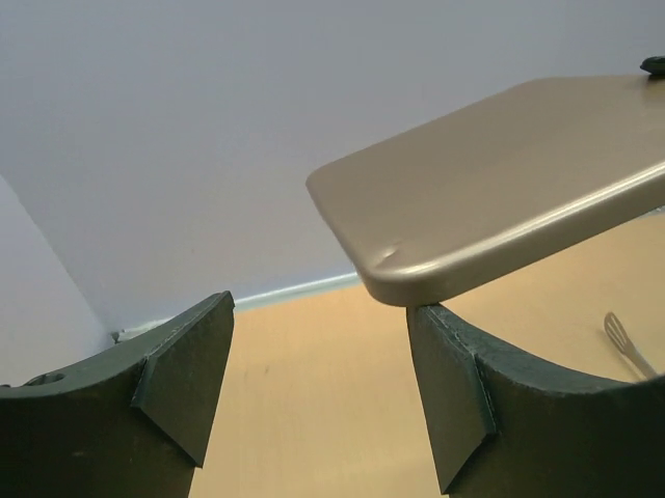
Query: How much more remote from the camera is point x=462, y=72 than point x=187, y=39? No need to be exact.
Result: Estimated 10 cm.
Query: Estimate how far point x=118, y=438 lies from point x=319, y=357 in the physical scene. No need to be exact.
Result: Estimated: 58 cm.
Query: Need depth of point x=37, y=468 from the camera. No need to be exact.
Result: It's about 6 cm away.
